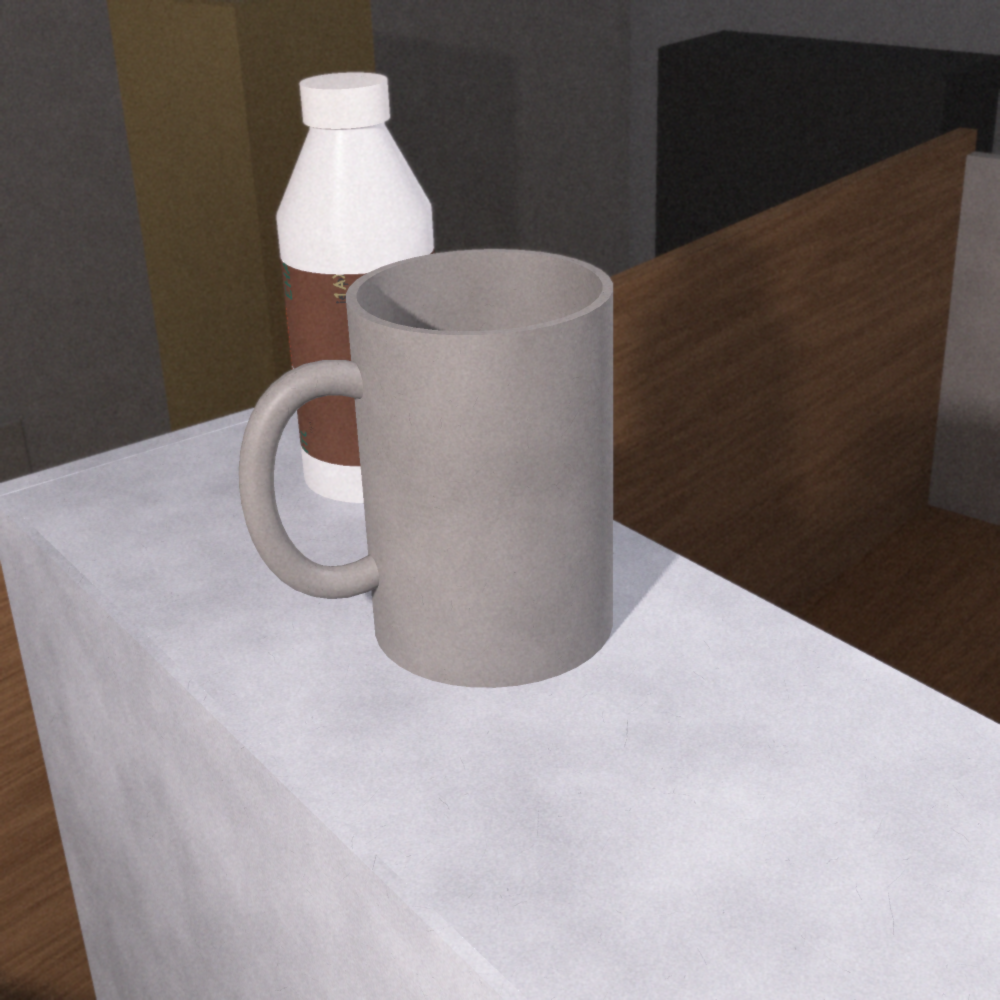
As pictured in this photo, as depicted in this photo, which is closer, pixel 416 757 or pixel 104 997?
pixel 416 757

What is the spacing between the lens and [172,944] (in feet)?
1.74

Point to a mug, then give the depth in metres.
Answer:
[466,463], 0.390 metres

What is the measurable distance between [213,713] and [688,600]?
0.15m

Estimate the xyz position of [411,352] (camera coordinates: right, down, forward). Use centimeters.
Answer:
(-2.3, -3.9, 38.0)

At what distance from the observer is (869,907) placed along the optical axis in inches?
13.24

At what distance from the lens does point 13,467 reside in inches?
128.48

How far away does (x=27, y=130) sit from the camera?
3108 mm

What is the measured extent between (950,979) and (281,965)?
8.10 inches

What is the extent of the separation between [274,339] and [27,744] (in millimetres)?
1005

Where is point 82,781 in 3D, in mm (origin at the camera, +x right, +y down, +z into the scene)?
(-164, 111, 565)

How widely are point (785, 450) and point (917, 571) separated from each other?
0.29 m

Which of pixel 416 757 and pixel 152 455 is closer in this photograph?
pixel 416 757

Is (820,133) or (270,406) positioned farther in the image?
(820,133)

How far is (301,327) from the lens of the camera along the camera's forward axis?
1.678ft

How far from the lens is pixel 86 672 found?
512 millimetres

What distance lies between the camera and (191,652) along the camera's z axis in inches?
17.55

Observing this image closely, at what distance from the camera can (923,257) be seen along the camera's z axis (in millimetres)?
1566
